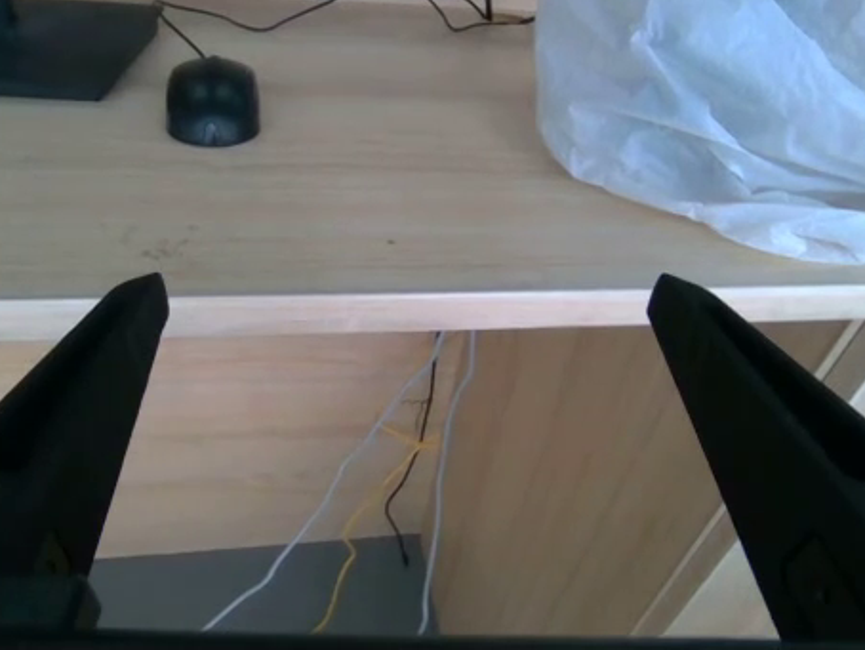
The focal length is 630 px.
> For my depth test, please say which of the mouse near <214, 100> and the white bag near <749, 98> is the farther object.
the mouse
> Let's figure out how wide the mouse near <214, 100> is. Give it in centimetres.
4.8 centimetres
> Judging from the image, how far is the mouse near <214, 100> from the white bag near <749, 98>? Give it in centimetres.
25.3 centimetres
